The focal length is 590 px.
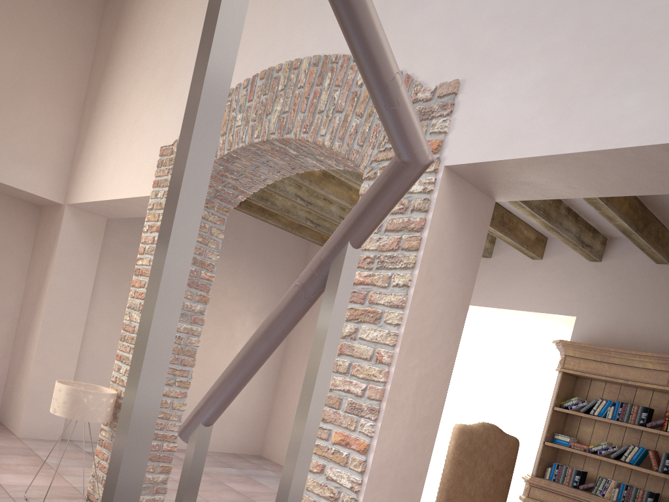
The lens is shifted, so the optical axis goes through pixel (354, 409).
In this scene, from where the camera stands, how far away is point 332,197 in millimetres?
4871

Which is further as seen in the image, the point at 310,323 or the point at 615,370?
the point at 310,323

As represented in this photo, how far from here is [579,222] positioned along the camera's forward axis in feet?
14.7

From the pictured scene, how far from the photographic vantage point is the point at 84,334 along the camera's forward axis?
5925 mm

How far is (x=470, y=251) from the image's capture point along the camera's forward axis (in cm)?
257

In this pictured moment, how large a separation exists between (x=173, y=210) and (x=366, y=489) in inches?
74.7

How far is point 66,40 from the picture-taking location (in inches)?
208

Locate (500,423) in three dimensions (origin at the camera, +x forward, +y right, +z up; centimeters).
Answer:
(865, 213, -21)

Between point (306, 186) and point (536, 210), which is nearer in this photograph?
point (536, 210)

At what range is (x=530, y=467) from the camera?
8.24 m

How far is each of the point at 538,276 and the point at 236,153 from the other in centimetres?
292

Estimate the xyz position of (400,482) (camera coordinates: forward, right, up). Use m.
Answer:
(2.58, 0.20, -0.32)

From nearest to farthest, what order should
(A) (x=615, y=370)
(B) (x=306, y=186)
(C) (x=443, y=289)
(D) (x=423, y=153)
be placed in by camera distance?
1. (D) (x=423, y=153)
2. (C) (x=443, y=289)
3. (A) (x=615, y=370)
4. (B) (x=306, y=186)

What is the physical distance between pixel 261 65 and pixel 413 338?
6.84 feet

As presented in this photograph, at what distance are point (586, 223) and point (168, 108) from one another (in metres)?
3.20

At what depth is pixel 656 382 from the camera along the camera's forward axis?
4.16 meters

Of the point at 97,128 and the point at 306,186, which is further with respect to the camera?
the point at 97,128

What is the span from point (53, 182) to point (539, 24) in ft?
15.9

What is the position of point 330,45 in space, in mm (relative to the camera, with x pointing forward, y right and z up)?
(2963, -122, 1820)

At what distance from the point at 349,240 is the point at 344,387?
5.41 feet

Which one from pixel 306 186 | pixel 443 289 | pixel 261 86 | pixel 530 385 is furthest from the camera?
pixel 530 385

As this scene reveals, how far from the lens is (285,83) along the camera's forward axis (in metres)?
3.18

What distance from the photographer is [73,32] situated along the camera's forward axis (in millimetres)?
5311
